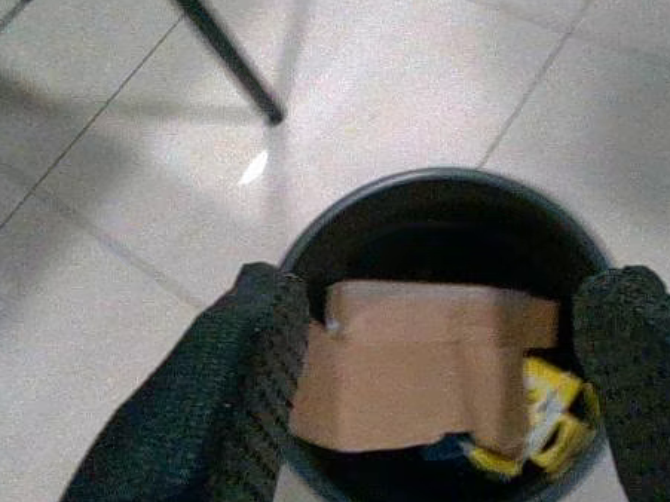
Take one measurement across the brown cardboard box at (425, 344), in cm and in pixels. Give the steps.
Actual size: about 13.1 cm
Opposite edges: (421, 443), (428, 283)
Size in the image = sqrt((428 - 421)^2 + (443 - 283)^2) = 160 px
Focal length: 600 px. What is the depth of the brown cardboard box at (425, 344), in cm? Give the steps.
Depth = focal length * actual size / size in the image = 600 * 13.1 / 160 = 49.1 cm
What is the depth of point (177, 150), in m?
0.837
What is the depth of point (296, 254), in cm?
44.2
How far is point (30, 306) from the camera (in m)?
0.795
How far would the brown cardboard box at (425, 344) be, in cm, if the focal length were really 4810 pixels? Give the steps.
Depth = focal length * actual size / size in the image = 4810 * 13.1 / 160 = 393.8 cm
